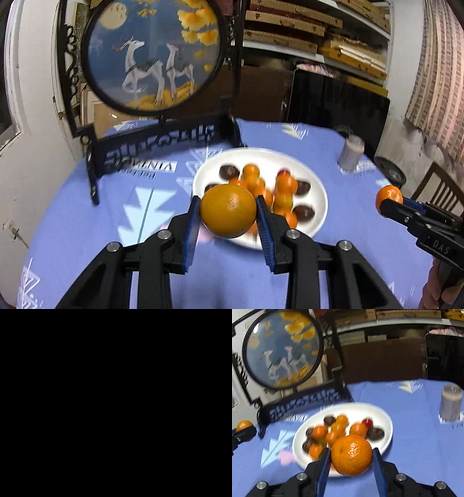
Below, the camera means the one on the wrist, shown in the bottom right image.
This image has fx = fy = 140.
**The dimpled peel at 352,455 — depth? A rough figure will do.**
105 mm

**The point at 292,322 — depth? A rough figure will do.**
374 mm

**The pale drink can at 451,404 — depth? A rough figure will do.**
279 mm

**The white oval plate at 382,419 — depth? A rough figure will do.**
349 mm

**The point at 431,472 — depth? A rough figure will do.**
205 mm

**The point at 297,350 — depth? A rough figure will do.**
422 mm

